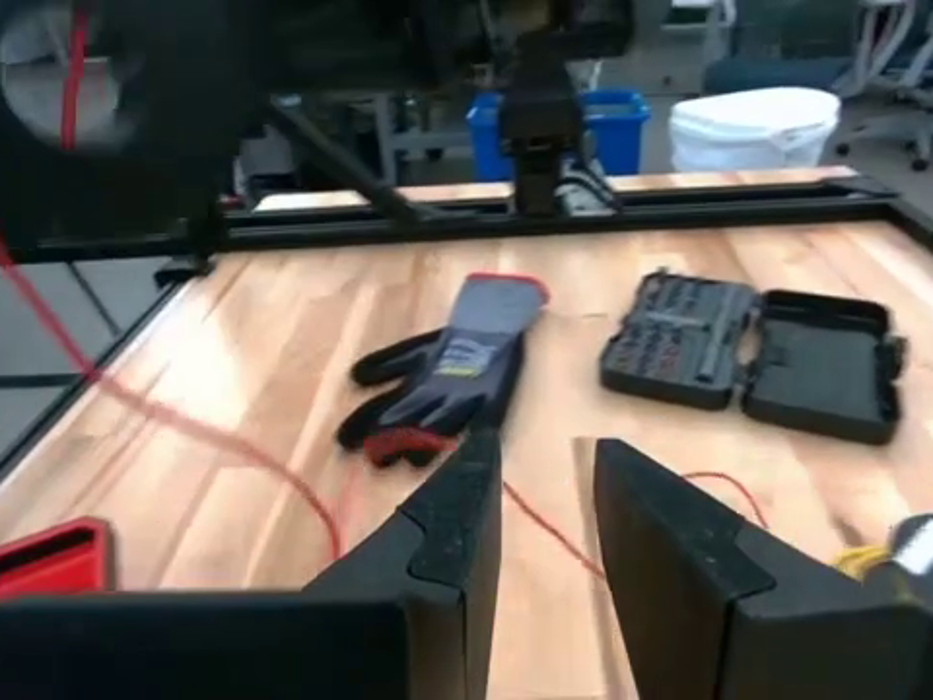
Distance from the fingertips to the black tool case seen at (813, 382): 37.8 cm.
